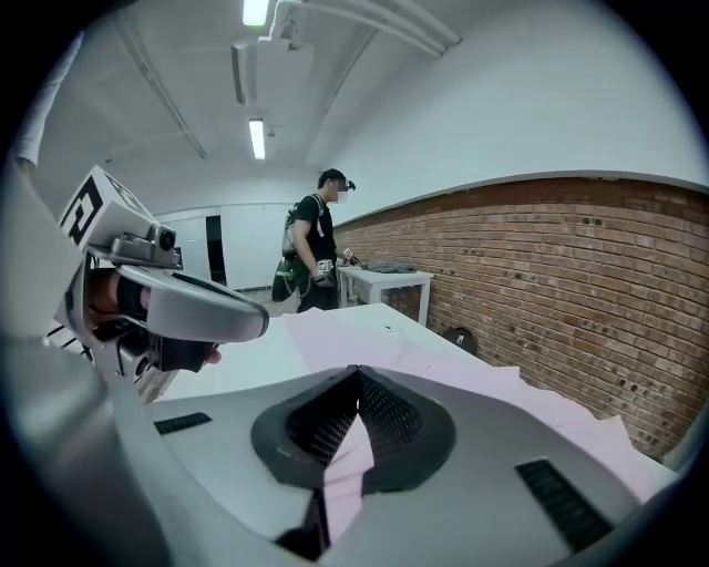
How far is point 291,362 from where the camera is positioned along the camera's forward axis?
303mm

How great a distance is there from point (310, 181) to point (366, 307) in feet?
14.257

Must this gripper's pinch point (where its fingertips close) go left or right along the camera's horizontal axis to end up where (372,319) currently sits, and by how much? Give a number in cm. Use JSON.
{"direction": "right", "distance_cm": 5.2}

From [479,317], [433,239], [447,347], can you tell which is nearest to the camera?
[447,347]

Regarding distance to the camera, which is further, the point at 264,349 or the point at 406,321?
the point at 406,321

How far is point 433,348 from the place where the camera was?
0.336 m

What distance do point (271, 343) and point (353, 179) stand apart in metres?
2.647

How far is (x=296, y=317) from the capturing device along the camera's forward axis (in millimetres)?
520

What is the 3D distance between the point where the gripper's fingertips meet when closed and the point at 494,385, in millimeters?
270

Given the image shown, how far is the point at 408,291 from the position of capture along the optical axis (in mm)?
1771

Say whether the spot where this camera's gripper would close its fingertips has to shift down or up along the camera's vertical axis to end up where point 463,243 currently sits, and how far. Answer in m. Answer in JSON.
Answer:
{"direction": "up", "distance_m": 0.380}

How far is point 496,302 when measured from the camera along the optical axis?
955 millimetres

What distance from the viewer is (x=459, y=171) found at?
3.106 feet

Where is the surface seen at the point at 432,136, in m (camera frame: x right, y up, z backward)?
(0.609, 1.221, -1.036)

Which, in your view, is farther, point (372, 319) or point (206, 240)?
point (206, 240)

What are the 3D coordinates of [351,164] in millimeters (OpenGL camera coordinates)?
(-104, 1927, -2321)

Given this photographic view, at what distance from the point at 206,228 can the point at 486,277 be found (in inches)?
200.03

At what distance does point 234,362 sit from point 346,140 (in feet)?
11.133

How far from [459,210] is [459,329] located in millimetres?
955

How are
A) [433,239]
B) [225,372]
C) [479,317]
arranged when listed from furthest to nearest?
[433,239] > [479,317] > [225,372]

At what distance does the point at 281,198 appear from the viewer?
3.588m

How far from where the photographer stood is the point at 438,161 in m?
1.070

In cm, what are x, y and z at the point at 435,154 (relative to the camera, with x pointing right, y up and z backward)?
(62.2, 105.2, -106.9)

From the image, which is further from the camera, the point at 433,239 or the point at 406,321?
the point at 433,239

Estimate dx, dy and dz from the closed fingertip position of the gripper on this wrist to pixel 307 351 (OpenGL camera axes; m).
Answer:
(-0.104, -0.091, -0.236)

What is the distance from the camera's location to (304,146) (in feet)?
9.203

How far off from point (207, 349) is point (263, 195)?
4.501 m
